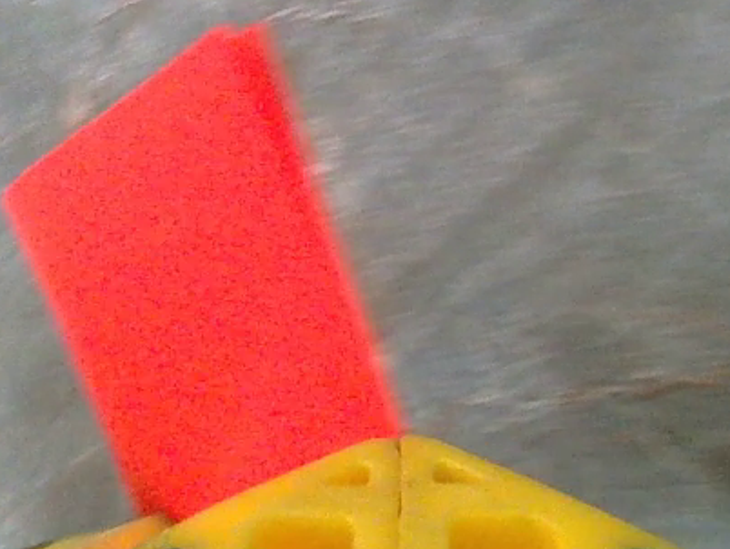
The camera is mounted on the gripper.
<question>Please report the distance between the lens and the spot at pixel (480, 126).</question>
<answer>approximately 0.102 meters</answer>
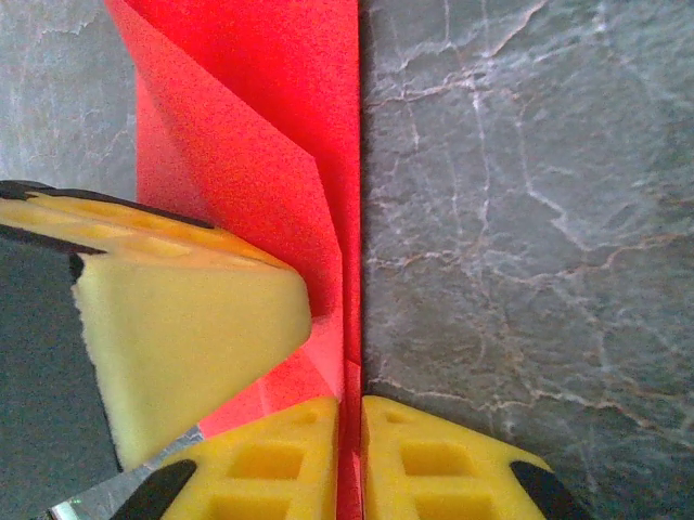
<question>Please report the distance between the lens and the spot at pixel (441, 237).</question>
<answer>approximately 0.076 meters</answer>
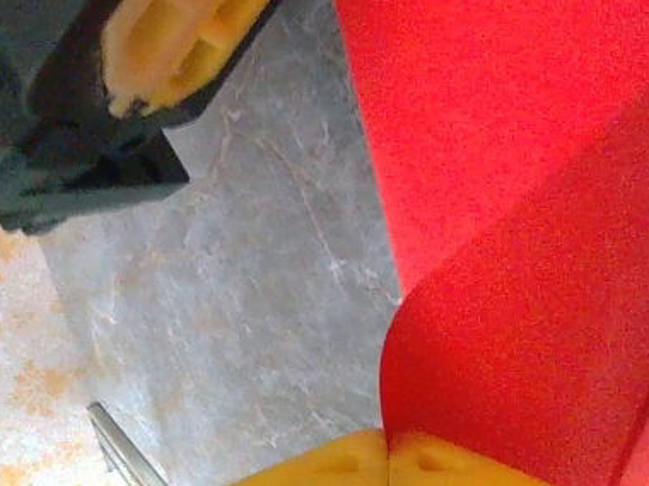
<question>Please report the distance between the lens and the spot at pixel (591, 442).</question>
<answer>approximately 0.103 meters</answer>
